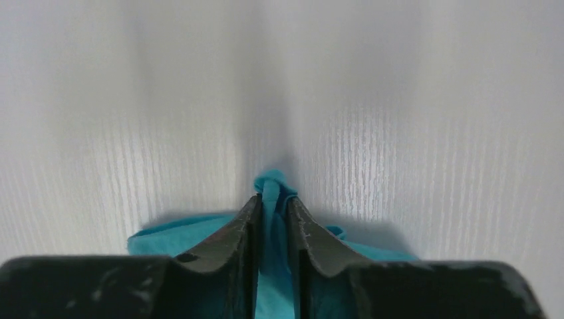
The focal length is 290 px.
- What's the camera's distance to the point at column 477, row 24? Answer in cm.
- 13.1 centimetres or so.
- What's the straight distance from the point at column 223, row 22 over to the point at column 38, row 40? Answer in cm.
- Roughly 8.9 centimetres.
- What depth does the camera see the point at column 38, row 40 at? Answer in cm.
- Estimated at 13.5 centimetres.
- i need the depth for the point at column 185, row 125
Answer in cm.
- The depth is 14.2 centimetres.
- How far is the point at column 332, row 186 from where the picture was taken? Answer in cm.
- The point at column 332, row 186 sits about 14.8 centimetres away.
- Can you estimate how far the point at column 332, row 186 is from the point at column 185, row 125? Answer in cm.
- About 8.0 centimetres, straight-line.
